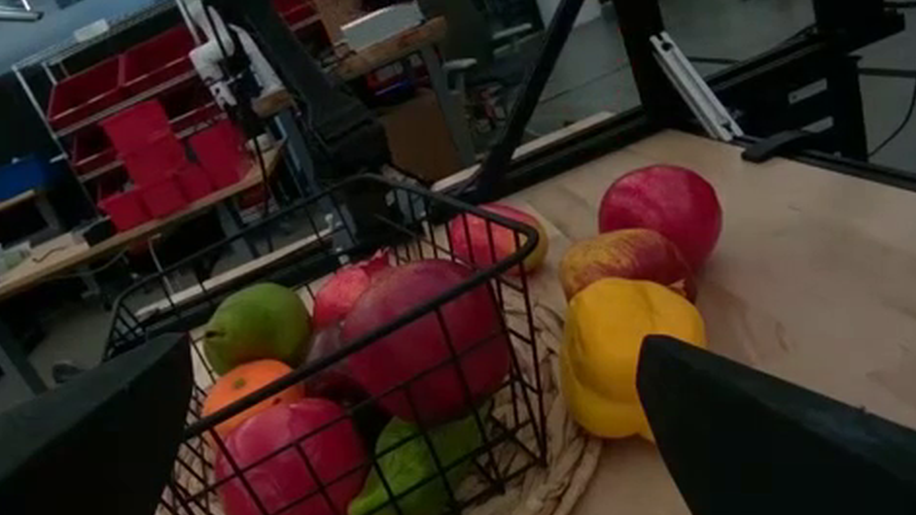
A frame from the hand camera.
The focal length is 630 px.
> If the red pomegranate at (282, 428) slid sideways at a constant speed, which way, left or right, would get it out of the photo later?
right
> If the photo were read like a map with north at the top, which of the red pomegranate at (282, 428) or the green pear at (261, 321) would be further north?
the green pear
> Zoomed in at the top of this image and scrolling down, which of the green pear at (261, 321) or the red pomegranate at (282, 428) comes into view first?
the green pear
